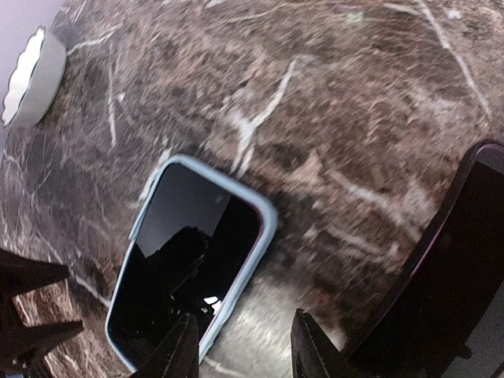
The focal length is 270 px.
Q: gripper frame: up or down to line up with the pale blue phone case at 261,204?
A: up
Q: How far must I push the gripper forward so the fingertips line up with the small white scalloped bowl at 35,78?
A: 19 centimetres
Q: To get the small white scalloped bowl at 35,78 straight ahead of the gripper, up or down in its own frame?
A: up
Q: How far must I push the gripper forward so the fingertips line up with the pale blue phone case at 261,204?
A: 5 centimetres
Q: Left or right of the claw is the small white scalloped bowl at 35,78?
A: left
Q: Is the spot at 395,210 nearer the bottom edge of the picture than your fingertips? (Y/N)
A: N
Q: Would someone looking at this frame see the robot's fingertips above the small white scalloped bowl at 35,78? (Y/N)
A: N
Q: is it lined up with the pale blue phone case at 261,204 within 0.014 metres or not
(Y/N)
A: N
